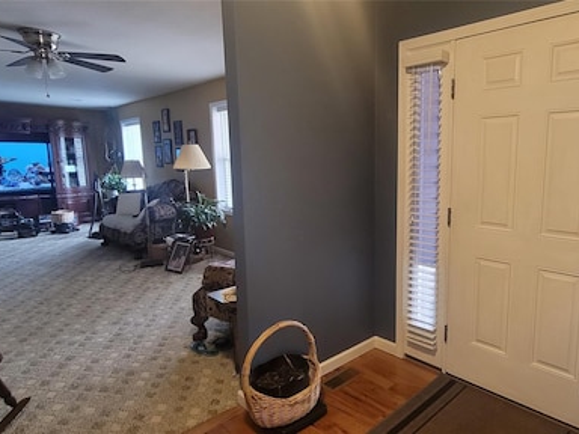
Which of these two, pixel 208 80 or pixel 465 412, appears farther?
pixel 208 80

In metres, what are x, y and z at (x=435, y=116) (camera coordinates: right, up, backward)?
(0.81, 0.56, -2.08)

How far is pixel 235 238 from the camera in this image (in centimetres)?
205

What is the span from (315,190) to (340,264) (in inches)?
19.6

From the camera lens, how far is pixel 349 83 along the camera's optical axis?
224 cm

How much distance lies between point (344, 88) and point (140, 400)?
205 centimetres

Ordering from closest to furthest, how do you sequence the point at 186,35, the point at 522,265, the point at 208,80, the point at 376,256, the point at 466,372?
the point at 522,265
the point at 466,372
the point at 376,256
the point at 186,35
the point at 208,80

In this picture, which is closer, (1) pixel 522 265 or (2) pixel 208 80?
(1) pixel 522 265

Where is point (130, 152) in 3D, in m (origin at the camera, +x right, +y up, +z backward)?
(-3.03, 1.27, -8.54)

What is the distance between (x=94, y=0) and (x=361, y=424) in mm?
3067

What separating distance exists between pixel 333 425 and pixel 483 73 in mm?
1884

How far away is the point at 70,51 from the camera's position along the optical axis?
425 centimetres

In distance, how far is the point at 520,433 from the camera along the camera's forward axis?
1677 mm

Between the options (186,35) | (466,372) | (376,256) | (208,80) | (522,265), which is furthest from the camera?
(208,80)

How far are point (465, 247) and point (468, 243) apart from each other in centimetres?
3

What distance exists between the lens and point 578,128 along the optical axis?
149cm

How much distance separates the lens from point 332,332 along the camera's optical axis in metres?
2.40

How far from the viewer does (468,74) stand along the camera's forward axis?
186 cm

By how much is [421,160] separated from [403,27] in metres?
0.76

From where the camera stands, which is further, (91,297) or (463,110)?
(91,297)

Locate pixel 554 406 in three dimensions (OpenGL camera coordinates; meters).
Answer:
(1.29, -0.93, -1.72)

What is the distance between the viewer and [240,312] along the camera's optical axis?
83.0 inches

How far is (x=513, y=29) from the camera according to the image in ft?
5.44
